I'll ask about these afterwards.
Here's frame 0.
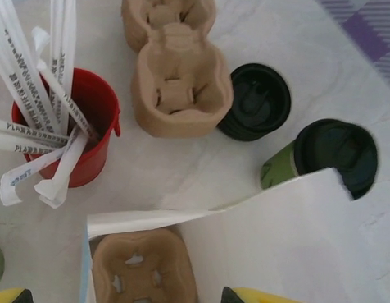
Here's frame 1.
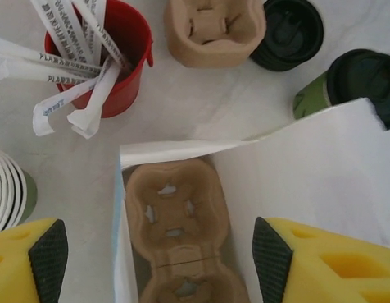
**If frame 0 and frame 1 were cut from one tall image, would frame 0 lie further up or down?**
Up

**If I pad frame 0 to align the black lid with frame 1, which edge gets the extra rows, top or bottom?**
Bottom

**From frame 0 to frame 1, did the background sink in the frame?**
No

